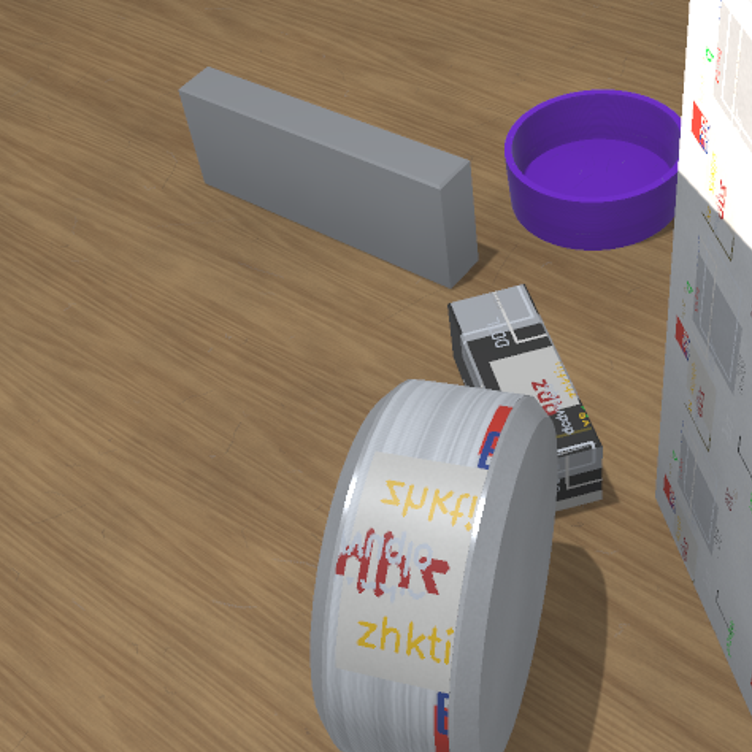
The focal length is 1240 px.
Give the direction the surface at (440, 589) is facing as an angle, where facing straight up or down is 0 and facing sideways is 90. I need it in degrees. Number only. 33
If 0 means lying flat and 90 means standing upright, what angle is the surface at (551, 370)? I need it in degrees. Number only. 0
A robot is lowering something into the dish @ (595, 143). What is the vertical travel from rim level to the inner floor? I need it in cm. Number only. 1.8
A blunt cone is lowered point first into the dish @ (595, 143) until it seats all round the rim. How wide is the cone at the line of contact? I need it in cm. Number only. 5.4
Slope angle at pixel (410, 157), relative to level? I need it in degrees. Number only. 0
